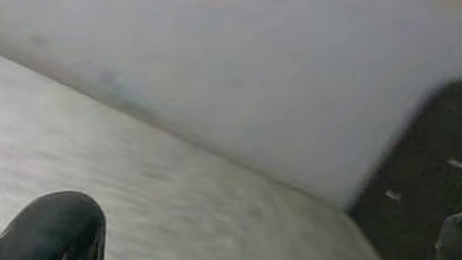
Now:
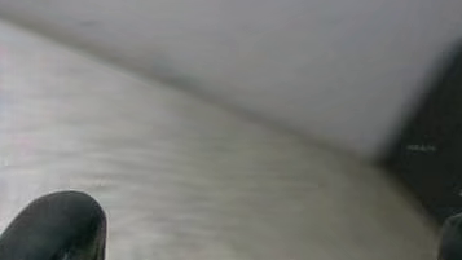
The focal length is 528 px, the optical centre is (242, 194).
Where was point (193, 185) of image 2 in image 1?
hidden
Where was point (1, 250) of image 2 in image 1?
on the gripper
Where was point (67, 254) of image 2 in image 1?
on the gripper
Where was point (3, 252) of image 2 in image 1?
on the gripper
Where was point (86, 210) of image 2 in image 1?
on the gripper
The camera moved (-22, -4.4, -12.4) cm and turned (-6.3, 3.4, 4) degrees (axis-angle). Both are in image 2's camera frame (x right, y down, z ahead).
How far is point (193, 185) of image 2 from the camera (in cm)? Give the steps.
In image 1: hidden, so can't triangulate
Depth: about 99.6 cm
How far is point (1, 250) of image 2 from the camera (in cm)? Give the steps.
In image 1: it moves with the camera, so can't triangulate
Depth: about 7.5 cm
